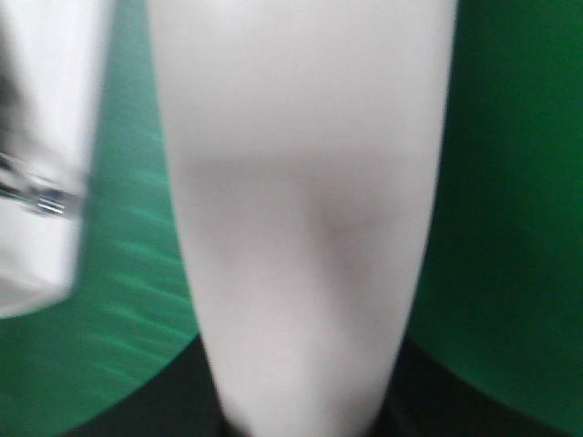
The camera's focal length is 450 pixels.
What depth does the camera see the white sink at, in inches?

8.5 inches

